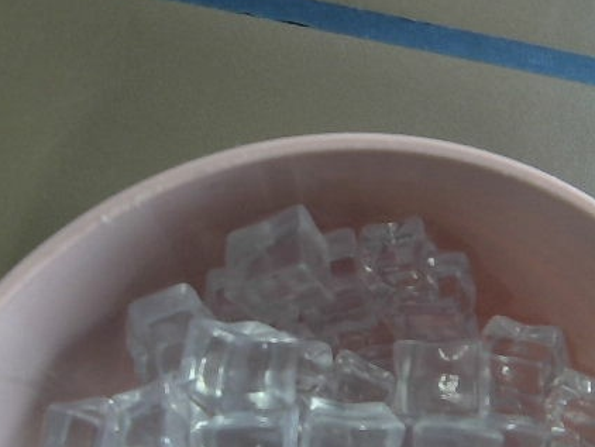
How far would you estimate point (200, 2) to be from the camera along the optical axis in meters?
0.23

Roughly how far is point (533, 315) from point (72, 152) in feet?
0.52

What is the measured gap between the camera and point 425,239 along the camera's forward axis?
0.605 ft

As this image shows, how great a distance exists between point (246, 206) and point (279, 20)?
9.6 cm

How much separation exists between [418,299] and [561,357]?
1.83 inches

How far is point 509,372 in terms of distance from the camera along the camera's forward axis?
185mm

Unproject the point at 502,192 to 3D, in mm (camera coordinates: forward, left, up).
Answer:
(143, -45, 7)

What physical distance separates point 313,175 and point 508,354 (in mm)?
86

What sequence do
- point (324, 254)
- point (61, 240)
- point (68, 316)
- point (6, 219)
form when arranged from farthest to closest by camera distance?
1. point (6, 219)
2. point (324, 254)
3. point (68, 316)
4. point (61, 240)

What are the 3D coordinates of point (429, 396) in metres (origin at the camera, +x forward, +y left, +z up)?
(0.178, -0.037, -0.048)

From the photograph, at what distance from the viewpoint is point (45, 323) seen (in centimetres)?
15.1

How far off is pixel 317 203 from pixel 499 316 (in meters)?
0.07

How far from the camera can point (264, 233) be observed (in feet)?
0.58

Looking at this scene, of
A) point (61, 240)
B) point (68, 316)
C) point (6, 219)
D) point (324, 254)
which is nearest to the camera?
point (61, 240)

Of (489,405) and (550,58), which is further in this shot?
(550,58)

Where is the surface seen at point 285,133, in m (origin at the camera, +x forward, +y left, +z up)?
(0.231, 0.004, 0.032)

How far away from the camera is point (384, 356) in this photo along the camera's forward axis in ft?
0.61

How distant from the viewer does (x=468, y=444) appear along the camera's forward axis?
0.567 feet

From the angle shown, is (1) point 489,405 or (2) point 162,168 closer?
(1) point 489,405

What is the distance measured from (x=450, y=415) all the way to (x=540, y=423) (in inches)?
1.14

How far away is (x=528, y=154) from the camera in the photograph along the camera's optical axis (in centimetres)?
23.8

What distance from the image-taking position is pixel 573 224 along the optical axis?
0.14 meters
